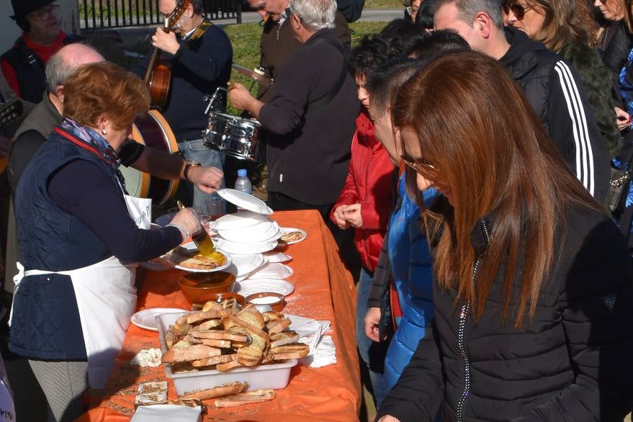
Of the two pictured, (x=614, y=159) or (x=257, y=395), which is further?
(x=614, y=159)

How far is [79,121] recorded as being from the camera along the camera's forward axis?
371 centimetres

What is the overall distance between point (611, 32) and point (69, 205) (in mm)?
3524

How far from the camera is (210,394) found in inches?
125

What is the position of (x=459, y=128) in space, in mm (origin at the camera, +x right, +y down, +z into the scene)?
(343, -194, 2387)

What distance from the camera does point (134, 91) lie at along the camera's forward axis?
3806mm

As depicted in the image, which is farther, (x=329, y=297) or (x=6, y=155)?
(x=6, y=155)

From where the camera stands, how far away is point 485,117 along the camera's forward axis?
2396 millimetres

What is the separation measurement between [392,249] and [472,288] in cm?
122

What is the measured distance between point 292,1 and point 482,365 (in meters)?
4.10

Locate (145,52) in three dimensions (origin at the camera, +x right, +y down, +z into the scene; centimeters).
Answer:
(-211, -193, 1235)

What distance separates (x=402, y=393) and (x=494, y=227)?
61cm

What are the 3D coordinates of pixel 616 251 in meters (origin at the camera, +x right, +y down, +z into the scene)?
(0.75, 0.10, 2.44)

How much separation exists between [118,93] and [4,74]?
399 centimetres

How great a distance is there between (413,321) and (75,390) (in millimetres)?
1352

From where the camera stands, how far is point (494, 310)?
2481mm

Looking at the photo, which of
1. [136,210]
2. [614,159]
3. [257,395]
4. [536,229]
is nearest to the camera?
[536,229]

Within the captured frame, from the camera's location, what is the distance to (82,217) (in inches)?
143

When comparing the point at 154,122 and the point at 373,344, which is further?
the point at 154,122

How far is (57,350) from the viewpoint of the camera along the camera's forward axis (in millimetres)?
3693

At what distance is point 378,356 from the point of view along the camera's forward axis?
4340 mm

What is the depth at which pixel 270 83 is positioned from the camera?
690 cm

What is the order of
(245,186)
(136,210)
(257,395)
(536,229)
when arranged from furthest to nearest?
(245,186)
(136,210)
(257,395)
(536,229)
